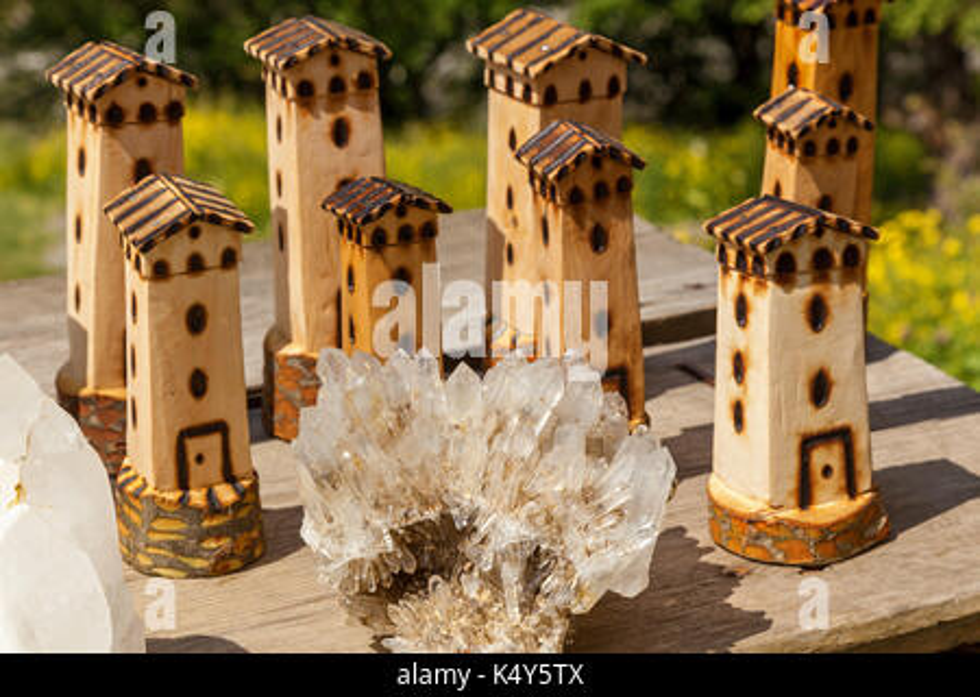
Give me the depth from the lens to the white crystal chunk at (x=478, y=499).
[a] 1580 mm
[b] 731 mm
b
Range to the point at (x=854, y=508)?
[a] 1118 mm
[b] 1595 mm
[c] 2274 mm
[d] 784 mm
d
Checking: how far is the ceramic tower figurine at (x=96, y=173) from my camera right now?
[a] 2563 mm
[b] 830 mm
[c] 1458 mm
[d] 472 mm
b
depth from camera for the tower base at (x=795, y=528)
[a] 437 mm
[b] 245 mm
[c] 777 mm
c
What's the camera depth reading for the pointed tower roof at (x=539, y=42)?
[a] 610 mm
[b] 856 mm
b
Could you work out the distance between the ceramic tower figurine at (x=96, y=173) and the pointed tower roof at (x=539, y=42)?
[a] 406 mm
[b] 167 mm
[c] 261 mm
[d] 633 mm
b
